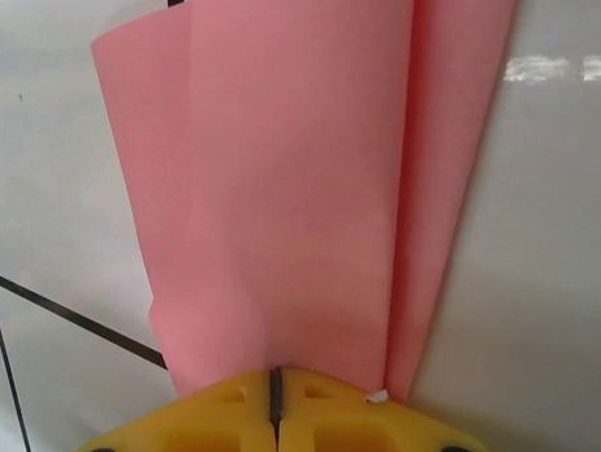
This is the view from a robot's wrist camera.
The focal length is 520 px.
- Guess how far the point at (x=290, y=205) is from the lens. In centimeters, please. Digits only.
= 7.5
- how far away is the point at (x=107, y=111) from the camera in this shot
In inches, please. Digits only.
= 3.8
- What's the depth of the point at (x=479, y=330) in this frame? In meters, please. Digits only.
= 0.070
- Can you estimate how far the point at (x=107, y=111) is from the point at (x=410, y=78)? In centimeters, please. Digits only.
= 6.0
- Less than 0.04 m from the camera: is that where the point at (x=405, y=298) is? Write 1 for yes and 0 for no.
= 0
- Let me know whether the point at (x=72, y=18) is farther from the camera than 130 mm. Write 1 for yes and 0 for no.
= 0
